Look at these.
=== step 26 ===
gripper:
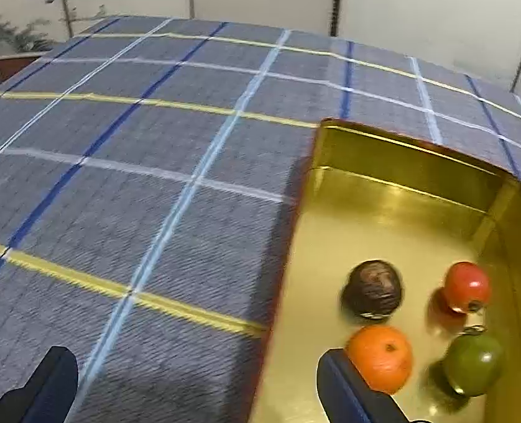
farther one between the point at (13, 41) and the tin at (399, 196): The point at (13, 41).
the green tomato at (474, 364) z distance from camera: 16.6 centimetres.
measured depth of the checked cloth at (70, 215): 25.1 centimetres.
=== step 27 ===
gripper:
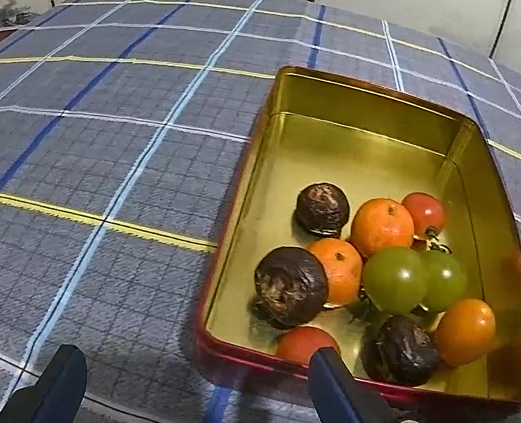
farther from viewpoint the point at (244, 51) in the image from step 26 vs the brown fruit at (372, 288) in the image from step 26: The point at (244, 51) in the image from step 26.
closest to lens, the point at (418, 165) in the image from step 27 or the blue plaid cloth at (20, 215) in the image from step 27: The blue plaid cloth at (20, 215) in the image from step 27.
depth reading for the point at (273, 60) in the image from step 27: 40.2 centimetres.
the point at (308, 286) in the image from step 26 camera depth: 22.7 centimetres.
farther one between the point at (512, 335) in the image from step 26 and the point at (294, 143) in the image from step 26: The point at (294, 143) in the image from step 26.
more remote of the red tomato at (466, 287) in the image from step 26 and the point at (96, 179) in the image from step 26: The point at (96, 179) in the image from step 26.
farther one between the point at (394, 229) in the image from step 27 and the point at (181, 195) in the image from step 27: The point at (181, 195) in the image from step 27.
